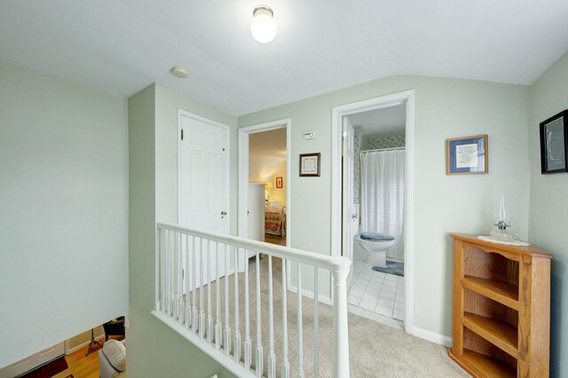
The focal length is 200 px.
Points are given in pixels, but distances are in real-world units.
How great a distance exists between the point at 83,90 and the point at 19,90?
1.44ft

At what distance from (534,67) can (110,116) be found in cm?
366

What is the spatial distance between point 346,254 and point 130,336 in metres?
2.74

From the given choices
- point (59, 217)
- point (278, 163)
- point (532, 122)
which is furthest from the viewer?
point (278, 163)

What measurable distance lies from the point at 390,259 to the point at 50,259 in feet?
15.1

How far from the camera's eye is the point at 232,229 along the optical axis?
290cm

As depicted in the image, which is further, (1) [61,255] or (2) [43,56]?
(1) [61,255]

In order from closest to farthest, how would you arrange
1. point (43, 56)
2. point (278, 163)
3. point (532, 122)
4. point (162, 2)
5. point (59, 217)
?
1. point (162, 2)
2. point (532, 122)
3. point (43, 56)
4. point (59, 217)
5. point (278, 163)

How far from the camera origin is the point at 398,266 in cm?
335

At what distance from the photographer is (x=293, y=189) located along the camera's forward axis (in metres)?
2.43

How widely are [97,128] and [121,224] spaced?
3.54ft

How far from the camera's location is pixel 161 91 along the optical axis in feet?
6.83

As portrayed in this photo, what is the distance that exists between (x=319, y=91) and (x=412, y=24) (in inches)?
41.7

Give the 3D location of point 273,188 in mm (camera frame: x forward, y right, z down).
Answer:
(7500, -381, -17)

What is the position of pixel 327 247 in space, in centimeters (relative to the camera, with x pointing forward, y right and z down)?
(219, 48, 63)

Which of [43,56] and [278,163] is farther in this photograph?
[278,163]

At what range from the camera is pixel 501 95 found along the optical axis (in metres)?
1.47

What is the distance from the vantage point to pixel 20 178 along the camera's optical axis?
1749mm

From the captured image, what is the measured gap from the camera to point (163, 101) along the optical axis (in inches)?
82.4

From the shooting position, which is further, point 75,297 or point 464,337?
point 75,297

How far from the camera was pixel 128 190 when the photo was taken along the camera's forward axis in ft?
7.78

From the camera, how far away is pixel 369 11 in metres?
1.15

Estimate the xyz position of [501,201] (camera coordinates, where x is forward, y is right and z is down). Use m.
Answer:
(1.43, 1.55, 0.09)
